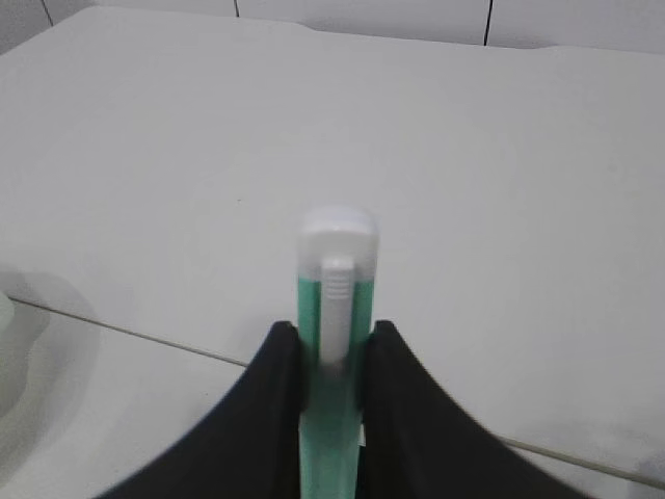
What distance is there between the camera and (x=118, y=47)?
0.784m

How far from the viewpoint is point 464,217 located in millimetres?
468

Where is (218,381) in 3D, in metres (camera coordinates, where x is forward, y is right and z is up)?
(0.355, -0.080, -0.105)

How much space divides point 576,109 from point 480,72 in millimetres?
135

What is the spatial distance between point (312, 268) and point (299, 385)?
0.025 m

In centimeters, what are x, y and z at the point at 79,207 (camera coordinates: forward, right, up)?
(50.6, -25.1, 2.2)

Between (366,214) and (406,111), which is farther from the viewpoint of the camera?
(406,111)

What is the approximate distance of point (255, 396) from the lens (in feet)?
0.277

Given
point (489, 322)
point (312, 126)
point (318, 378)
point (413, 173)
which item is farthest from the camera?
point (312, 126)

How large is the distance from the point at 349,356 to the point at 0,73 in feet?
2.736

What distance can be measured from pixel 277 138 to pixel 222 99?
124 millimetres

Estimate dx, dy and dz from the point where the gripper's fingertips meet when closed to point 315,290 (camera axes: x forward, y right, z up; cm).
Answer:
(-1.7, -0.3, 1.3)

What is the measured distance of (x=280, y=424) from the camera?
8.1 centimetres

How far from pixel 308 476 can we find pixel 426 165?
0.427 metres

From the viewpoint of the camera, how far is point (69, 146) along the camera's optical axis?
0.589 metres

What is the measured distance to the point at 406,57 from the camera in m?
0.711

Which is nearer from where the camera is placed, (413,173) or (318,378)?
(318,378)

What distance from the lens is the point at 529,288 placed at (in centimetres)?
40.4

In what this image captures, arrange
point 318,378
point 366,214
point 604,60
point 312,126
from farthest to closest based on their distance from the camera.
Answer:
point 604,60, point 312,126, point 366,214, point 318,378

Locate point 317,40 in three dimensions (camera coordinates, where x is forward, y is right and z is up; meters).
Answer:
(0.769, -0.025, 0.285)

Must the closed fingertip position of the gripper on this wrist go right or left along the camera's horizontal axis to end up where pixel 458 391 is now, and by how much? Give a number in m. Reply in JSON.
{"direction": "right", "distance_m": 0.085}

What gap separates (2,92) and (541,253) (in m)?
0.709

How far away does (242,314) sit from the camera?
0.398 meters

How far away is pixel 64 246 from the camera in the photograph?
0.465m

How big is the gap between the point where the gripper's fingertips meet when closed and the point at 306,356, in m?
0.011

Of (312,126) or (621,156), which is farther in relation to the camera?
(312,126)

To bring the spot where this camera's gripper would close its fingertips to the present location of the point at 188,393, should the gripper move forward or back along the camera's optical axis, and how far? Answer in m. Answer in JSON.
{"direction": "forward", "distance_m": 0.228}
